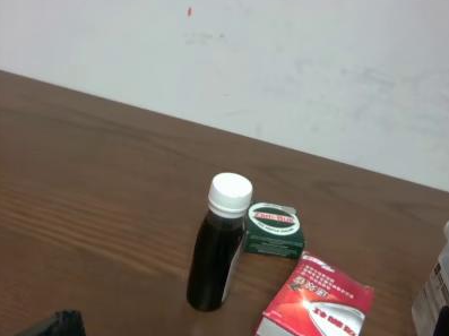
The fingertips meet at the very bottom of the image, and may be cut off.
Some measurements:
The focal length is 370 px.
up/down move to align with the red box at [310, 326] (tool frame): down: 0.131 m
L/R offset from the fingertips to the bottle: left: 0.023 m
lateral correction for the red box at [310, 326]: right
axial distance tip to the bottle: 0.153 m
